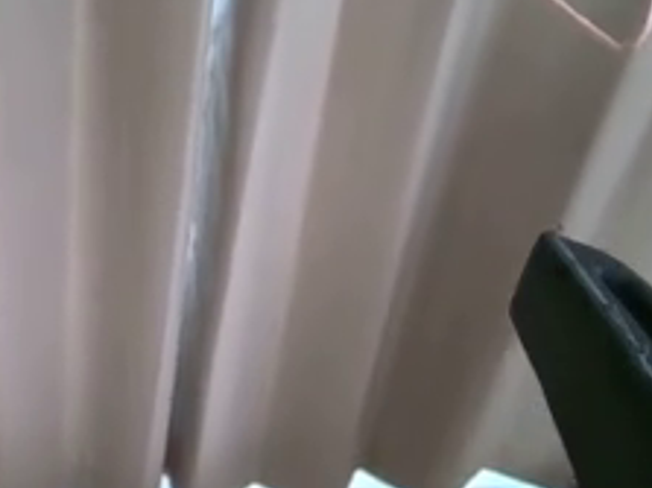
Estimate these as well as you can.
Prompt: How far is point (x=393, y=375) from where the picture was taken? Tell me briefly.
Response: 138 centimetres from the camera.

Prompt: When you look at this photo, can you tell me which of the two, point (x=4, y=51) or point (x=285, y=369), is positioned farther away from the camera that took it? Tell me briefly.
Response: Probably point (x=285, y=369).

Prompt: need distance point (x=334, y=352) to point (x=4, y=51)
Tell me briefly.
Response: roughly 58 centimetres

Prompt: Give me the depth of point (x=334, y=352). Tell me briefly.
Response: About 123 centimetres from the camera.

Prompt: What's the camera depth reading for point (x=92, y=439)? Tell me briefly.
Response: It's about 128 centimetres away.

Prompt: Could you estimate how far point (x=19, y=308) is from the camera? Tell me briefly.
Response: The depth is 106 centimetres.

